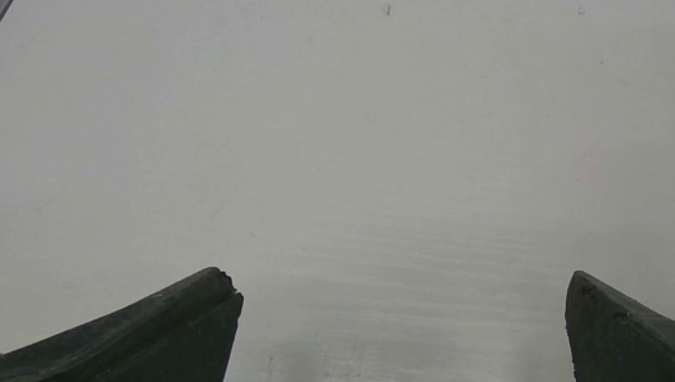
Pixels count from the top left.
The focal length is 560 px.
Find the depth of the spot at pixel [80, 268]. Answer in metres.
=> I'd say 0.226 metres.
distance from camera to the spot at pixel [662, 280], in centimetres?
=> I'd estimate 18.4 centimetres.
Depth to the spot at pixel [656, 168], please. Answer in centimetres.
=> Around 20.7 centimetres.
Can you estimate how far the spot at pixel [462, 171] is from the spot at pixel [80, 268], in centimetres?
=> Estimated: 15.3 centimetres.
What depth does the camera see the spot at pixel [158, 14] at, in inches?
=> It's roughly 11.8 inches from the lens.
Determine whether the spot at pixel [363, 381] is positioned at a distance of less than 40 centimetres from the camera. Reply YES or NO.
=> YES
